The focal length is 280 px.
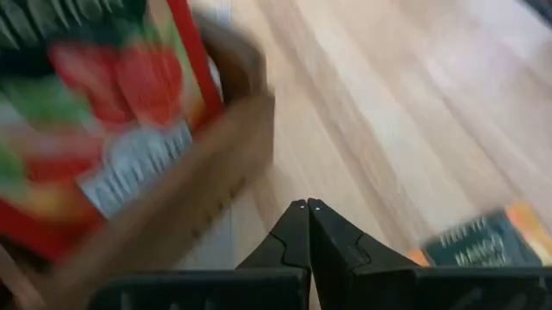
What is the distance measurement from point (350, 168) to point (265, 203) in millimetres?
44

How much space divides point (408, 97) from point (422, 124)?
0.02 metres

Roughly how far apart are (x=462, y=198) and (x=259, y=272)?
0.420ft

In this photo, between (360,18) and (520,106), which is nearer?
(520,106)

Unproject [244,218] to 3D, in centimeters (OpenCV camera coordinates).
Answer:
(-1.3, 2.7, 12.0)

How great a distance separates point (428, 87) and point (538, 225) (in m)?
0.09

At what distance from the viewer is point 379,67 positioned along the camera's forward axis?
0.17 meters

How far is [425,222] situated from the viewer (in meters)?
0.12

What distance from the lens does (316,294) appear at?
10.7 centimetres

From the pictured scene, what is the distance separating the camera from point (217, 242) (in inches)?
4.51

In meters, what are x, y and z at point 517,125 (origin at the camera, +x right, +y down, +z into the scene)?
(0.130, -0.016, 0.149)

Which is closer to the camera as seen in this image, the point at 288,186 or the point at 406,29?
the point at 288,186

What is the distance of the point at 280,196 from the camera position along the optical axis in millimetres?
125

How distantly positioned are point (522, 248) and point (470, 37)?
5.39 inches

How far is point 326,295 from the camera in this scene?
77 millimetres

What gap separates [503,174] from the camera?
13.4 cm

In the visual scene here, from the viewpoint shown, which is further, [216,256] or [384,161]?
[384,161]

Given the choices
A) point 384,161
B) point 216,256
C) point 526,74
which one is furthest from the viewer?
point 526,74

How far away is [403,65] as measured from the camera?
0.17m

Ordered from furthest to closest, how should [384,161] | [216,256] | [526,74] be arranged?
[526,74] > [384,161] > [216,256]

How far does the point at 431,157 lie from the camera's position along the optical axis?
0.451 ft

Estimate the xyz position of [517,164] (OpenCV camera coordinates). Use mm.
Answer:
(120, 5, 137)

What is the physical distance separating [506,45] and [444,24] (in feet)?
0.13
